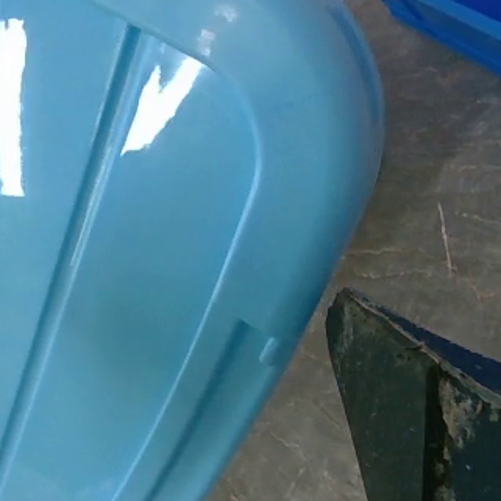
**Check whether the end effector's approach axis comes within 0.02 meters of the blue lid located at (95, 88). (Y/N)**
N.

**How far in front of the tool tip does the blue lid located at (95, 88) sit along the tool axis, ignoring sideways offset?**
1.6 inches.

